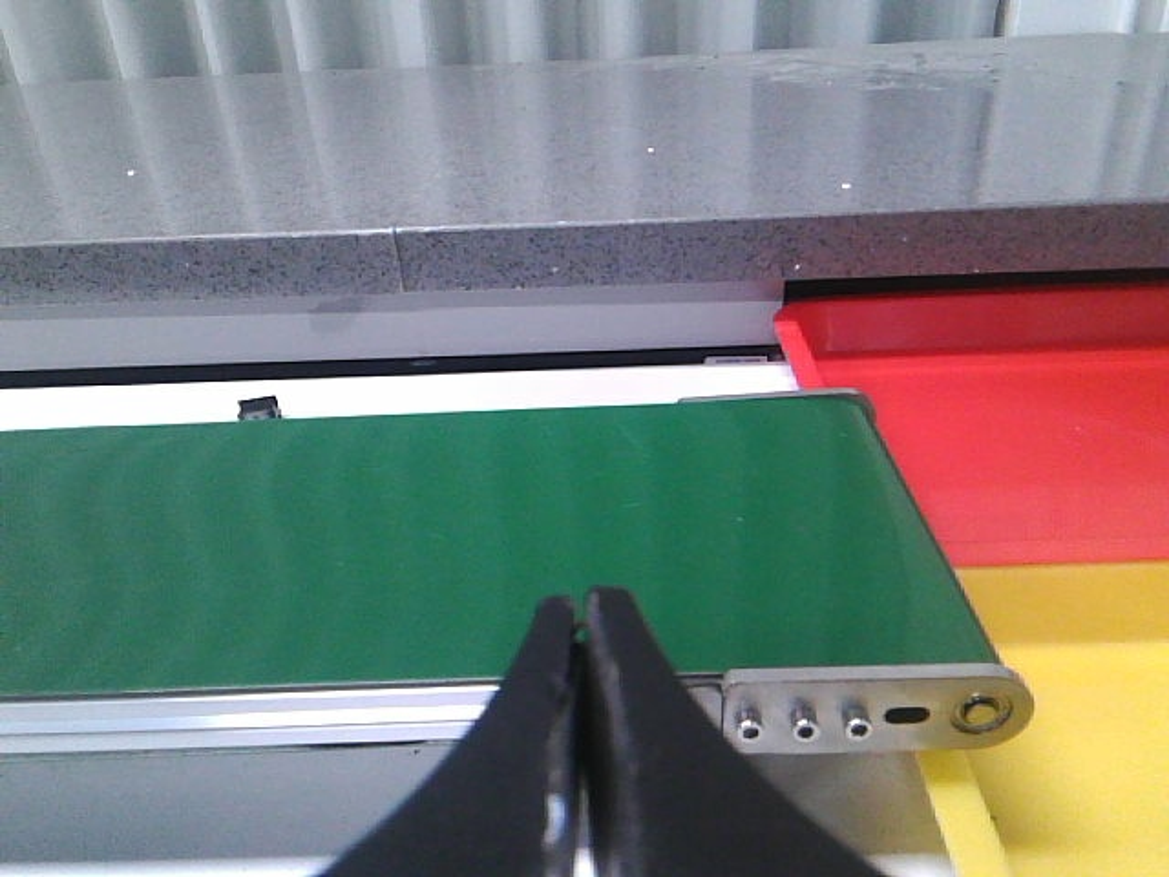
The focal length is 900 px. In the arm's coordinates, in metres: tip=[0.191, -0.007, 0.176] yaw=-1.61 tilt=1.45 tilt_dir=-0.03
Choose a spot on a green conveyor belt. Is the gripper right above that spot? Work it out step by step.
Green conveyor belt: at (347, 549)
Spot straight below the gripper: below the picture
Offset right in the picture: about -0.090 m
Offset up in the picture: about 0.156 m
Picture right, in the arm's axes = (cos(yaw), sin(yaw)) = (cos(-1.61), sin(-1.61)) = (-0.039, -0.999)
Picture up, in the arm's axes = (-sin(yaw), cos(yaw)) = (0.999, -0.039)
Move = offset right * picture right + offset up * picture up = -0.090 * (-0.039, -0.999) + 0.156 * (0.999, -0.039) = (0.159, 0.084) m
Goal = tip + move = (0.191, -0.007) + (0.159, 0.084) = (0.350, 0.077) m
Distance to move = sqrt(0.159^2 + 0.084^2) = 0.180 m
Lined up (within 0.02 m)? 0.180 >= 0.02, so no
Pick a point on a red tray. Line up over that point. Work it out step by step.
Red tray: at (1020, 401)
Spot straight below the gripper: below the picture
Offset right in the picture: about 0.216 m
Offset up in the picture: about 0.347 m
Picture right, in the arm's axes = (cos(yaw), sin(yaw)) = (cos(-1.61), sin(-1.61)) = (-0.039, -0.999)
Picture up, in the arm's axes = (-sin(yaw), cos(yaw)) = (0.999, -0.039)
Move = offset right * picture right + offset up * picture up = 0.216 * (-0.039, -0.999) + 0.347 * (0.999, -0.039) = (0.338, -0.229) m
Goal = tip + move = (0.191, -0.007) + (0.338, -0.229) = (0.529, -0.236) m
Distance to move = sqrt(0.338^2 + (-0.229)^2) = 0.408 m
Lined up already (within 0.02 m)? 0.408 >= 0.02, so no
